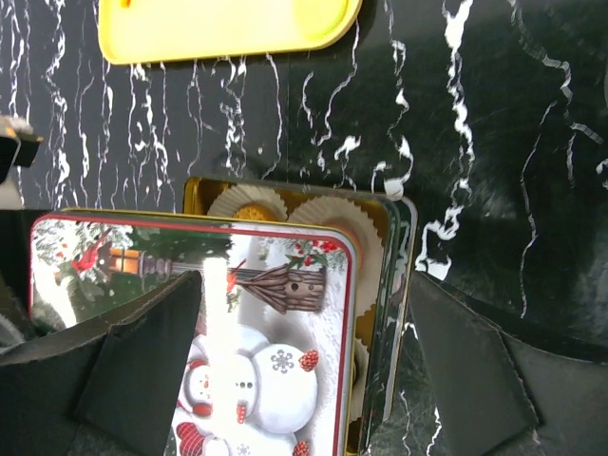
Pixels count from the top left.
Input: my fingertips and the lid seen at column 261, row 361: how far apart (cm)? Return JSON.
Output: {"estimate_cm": 5.1}
